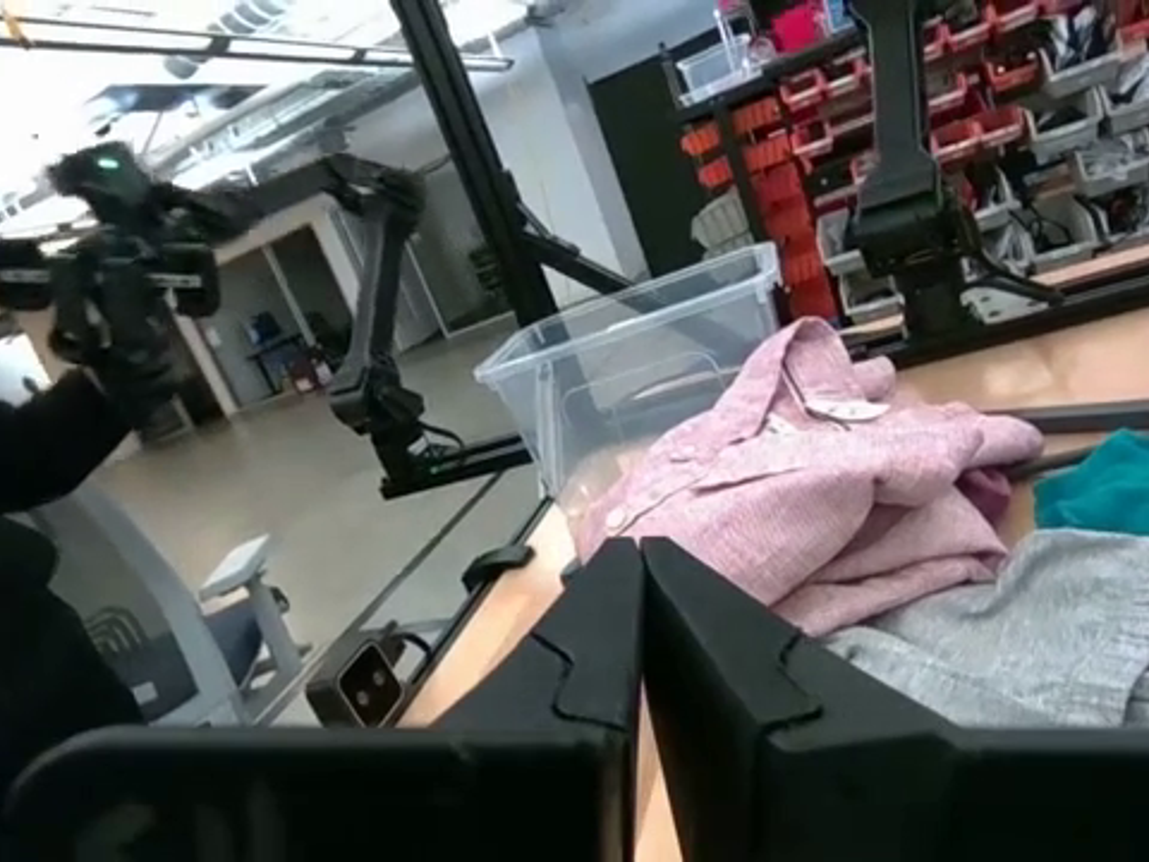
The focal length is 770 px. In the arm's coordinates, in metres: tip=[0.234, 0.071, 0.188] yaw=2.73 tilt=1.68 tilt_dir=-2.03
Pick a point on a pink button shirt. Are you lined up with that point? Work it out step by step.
Pink button shirt: pixel (841, 468)
Going straight down, the gripper lands: below the picture
Gap right in the picture ~ 0.092 m
Gap up in the picture ~ 0.244 m
Picture right, in the arm's axes = (cos(yaw), sin(yaw)) = (cos(2.73), sin(2.73)) = (-0.916, 0.400)
Picture up, in the arm's axes = (-sin(yaw), cos(yaw)) = (-0.400, -0.916)
Move = gap right * picture right + gap up * picture up = 0.092 * (-0.916, 0.400) + 0.244 * (-0.400, -0.916) = (-0.182, -0.187) m
Target = tip + move = (0.234, 0.071) + (-0.182, -0.187) = (0.052, -0.116) m
Distance to move = sqrt((-0.182)**2 + (-0.187)**2) = 0.261 m
Lined up (within 0.02 m)? 0.261 >= 0.02, so no
